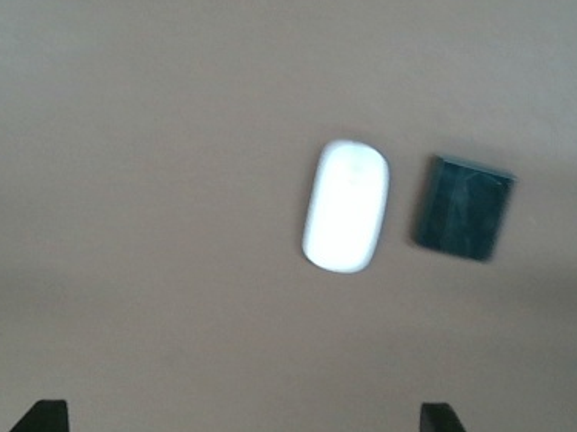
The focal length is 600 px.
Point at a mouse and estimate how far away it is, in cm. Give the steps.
Pixel: (345, 206)
Edges: (333, 272), (360, 142)
Size in the image = √((360 − 333)² + (272 − 142)²) = 133 px
Physical size ≈ 11.4 cm
Depth = focal length × physical size ÷ size in the image = 600 × 11.4 ÷ 133 = 51.4 cm
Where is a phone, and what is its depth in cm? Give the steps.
Pixel: (463, 209)
Edges: (449, 253), (473, 164)
Size in the image = √((473 − 449)² + (253 − 164)²) = 92 px
Physical size ≈ 8.1 cm
Depth = focal length × physical size ÷ size in the image = 600 × 8.1 ÷ 92 = 52.8 cm
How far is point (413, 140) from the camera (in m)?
0.526
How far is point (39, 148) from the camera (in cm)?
50.8
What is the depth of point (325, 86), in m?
0.516
